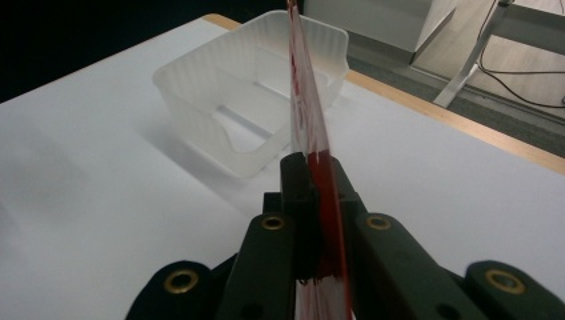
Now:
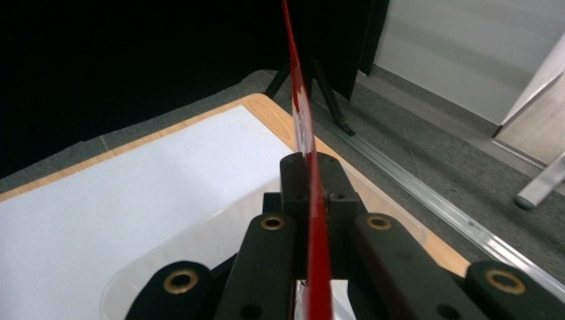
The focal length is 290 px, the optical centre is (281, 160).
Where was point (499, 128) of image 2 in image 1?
[413, 55]
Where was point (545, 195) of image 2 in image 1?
[451, 100]
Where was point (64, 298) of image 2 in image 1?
[106, 134]
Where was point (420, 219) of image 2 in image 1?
hidden
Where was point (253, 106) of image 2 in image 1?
[213, 18]
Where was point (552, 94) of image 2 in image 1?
[450, 25]
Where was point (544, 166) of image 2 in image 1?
[449, 79]
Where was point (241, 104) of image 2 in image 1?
[202, 18]
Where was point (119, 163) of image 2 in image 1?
[111, 62]
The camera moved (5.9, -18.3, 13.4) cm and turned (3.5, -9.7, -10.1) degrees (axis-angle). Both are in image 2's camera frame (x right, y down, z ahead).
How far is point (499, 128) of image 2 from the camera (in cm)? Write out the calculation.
Same point in image 1: (413, 55)
Lens distortion: small
With the camera's turn undone = (413, 55) rotated by (-3.5, 9.7, 10.1) degrees = (491, 96)
Parallax in y = 96 − 128 = -32 px
Pixels from centre = 96 − 160 = -64 px
Depth = (focal length × move down − pixels from centre × move ahead) ÷ parallax = (290 × (-18.3) − (-64) × 13.4) ÷ (-32) = (-5307 − (-857.6)) ÷ (-32) = -4449.4 ÷ (-32) = 139.0 cm
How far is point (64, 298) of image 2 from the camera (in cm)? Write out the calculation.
Same point in image 1: (106, 134)
Lens distortion: small
With the camera's turn undone = (106, 134) rotated by (-3.5, 9.7, 10.1) degrees = (173, 129)
Parallax in y = 129 − 298 = -169 px
Pixels from centre = 129 − 160 = -31 px
Depth = (focal length × move down − pixels from centre × move ahead) ÷ parallax = (290 × (-18.3) − (-31) × 13.4) ÷ (-169) = (-5307 − (-415.4)) ÷ (-169) = -4891.6 ÷ (-169) = 28.9 cm
